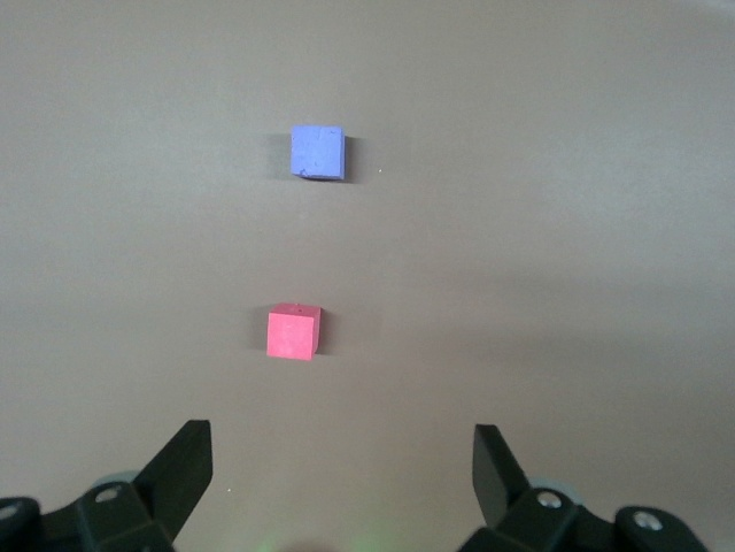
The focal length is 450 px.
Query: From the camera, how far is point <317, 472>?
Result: Looks like 67.3 cm.
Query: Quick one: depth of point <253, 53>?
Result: Its depth is about 58.1 cm.
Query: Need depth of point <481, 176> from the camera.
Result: It's 59.9 cm away.
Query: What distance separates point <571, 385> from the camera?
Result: It's 64.1 cm away.
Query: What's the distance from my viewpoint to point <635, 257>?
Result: Approximately 61.0 cm.
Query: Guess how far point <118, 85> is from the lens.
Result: Somewhere near 59.2 cm.
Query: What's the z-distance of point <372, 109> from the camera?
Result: It's 58.9 cm away.
